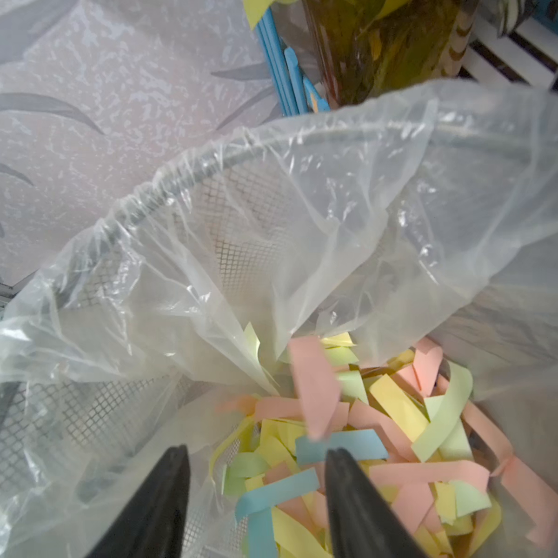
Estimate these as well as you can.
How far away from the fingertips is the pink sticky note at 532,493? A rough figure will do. 160 millimetres
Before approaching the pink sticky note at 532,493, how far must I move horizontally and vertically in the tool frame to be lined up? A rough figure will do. right: 139 millimetres / down: 71 millimetres
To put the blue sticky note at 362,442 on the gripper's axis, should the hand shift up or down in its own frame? down
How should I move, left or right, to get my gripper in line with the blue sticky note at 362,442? right
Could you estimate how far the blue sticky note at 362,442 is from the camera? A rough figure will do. 234 millimetres
